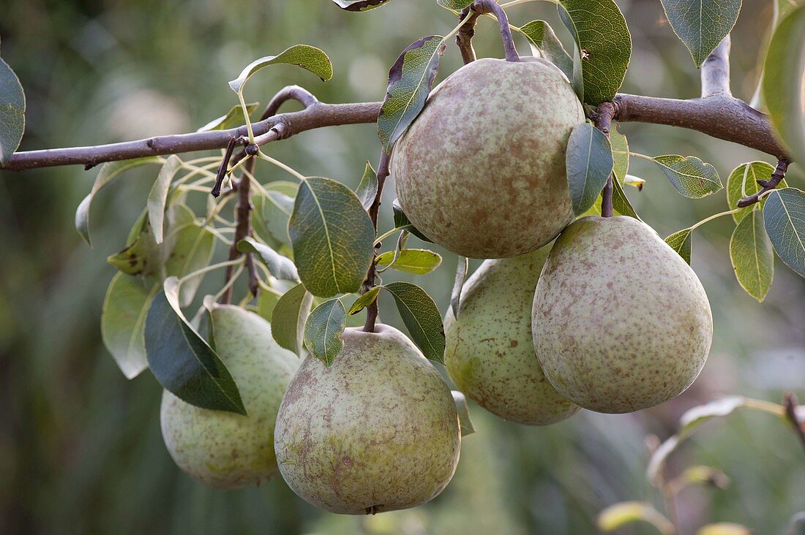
Q1. Quick one: depth of the green leaf at pixel (186, 357)? (in inches) Number only.
A1. 19.7

Q2. please estimate depth for the green pear at pixel (489, 159)
(in inches) Number only.
A2. 16.0

Q3. What is the distance between the camera and the point at (443, 405)? (in inches) Number only.
A3. 17.8

Q4. What's the camera's distance to the small branch at pixel (375, 221)? (in inches) Number only.
A4. 18.3

Q5. Let me know whether the point at (650, 353) is farther from the camera than 12 inches. Reply YES or NO.
A5. YES.

Q6. How far away does the point at (298, 435) sit from the point where this was shot? (in inches) Number only.
A6. 17.4

